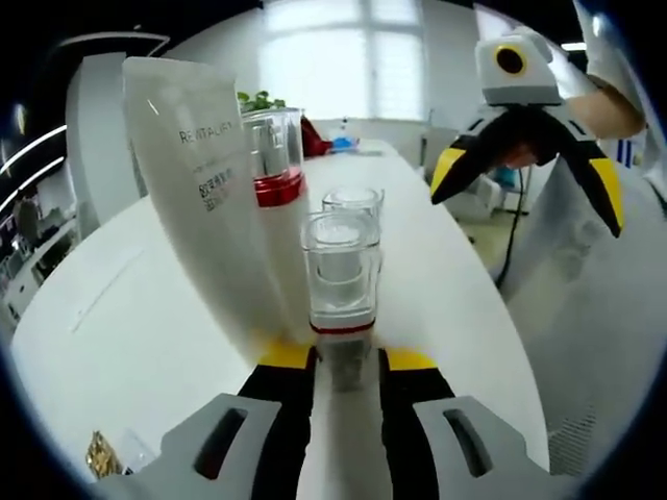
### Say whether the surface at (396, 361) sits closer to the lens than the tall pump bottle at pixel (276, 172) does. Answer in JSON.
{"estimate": true}

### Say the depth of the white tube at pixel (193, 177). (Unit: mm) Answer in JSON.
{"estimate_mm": 50}

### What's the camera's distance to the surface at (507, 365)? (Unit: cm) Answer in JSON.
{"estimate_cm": 12.6}

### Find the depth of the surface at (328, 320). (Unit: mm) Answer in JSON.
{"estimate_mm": 78}

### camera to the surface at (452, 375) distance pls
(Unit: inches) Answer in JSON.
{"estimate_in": 5.2}

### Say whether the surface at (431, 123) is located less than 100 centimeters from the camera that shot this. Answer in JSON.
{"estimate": false}

